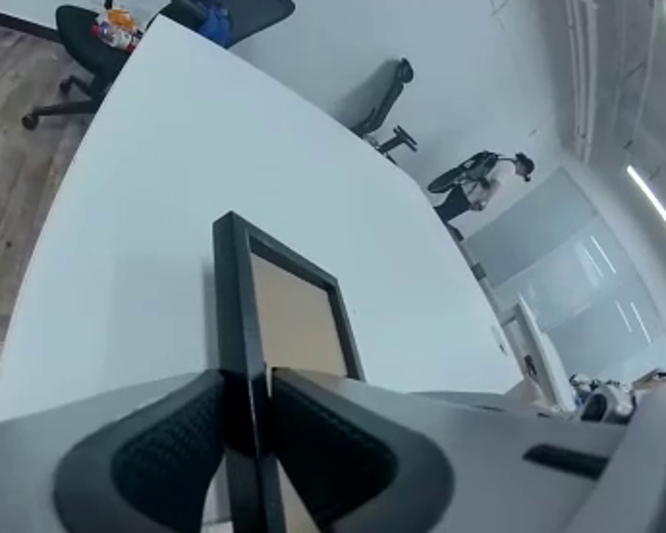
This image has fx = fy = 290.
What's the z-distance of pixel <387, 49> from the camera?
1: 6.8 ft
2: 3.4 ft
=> 1
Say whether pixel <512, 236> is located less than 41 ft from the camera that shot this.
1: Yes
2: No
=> 1
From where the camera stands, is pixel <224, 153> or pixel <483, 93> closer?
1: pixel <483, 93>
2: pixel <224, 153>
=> 2
